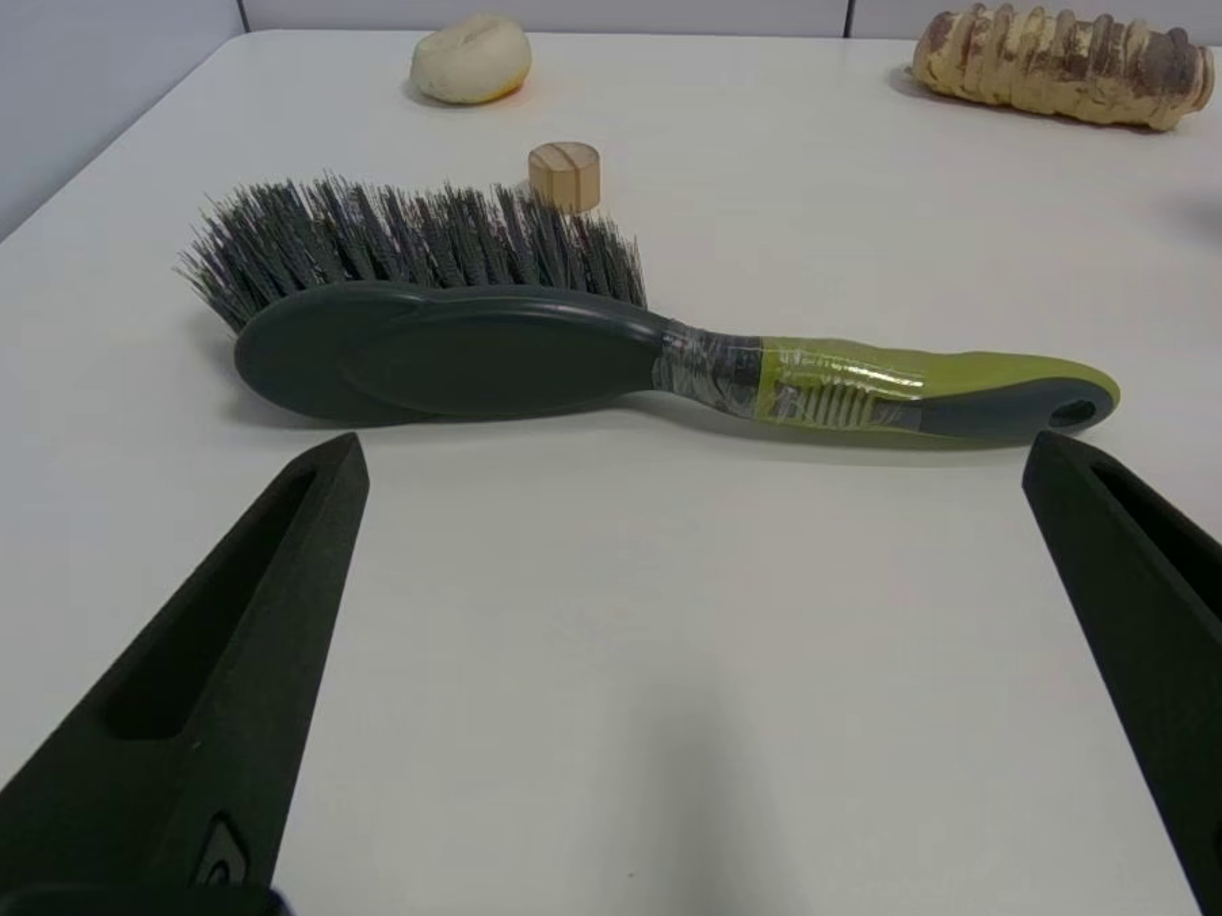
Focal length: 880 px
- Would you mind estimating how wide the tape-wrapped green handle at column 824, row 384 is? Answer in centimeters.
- 2.6 cm
